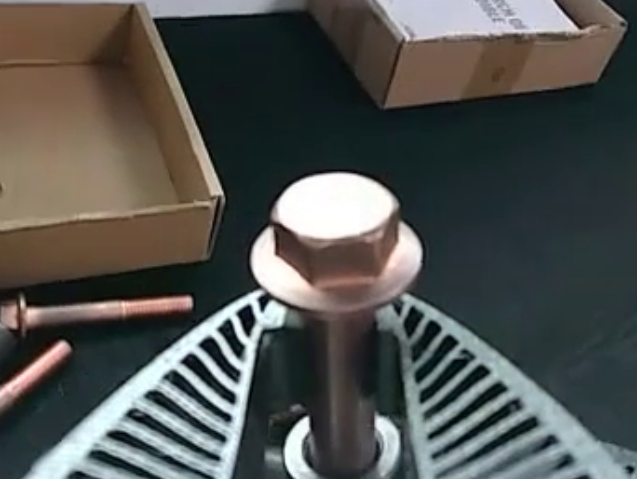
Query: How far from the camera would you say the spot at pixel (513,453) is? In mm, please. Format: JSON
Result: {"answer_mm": 94}
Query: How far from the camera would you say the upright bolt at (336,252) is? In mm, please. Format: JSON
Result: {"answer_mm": 107}
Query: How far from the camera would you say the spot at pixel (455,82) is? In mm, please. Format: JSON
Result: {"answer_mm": 518}
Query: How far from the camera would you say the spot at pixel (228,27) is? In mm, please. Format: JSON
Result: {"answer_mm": 542}
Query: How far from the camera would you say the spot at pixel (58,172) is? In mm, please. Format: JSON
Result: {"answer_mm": 415}
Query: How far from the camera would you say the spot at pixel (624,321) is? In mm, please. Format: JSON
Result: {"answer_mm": 423}
